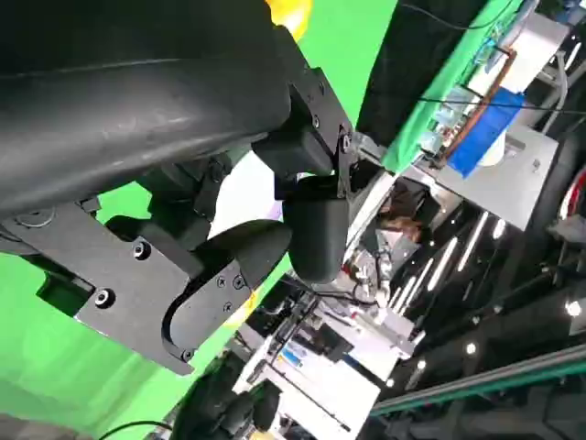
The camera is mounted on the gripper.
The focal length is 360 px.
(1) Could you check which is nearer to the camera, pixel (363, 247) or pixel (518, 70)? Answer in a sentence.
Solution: Of pixel (363, 247) and pixel (518, 70), the shallower in depth is pixel (518, 70).
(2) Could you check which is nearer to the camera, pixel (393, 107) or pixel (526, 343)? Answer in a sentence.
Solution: Of pixel (393, 107) and pixel (526, 343), the shallower in depth is pixel (393, 107).
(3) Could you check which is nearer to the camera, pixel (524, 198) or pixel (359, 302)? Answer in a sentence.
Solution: Of pixel (524, 198) and pixel (359, 302), the shallower in depth is pixel (524, 198).
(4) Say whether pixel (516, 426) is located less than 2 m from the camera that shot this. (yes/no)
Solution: no
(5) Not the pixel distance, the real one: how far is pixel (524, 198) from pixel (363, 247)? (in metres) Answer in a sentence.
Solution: Pixel (524, 198) and pixel (363, 247) are 1.29 m apart.
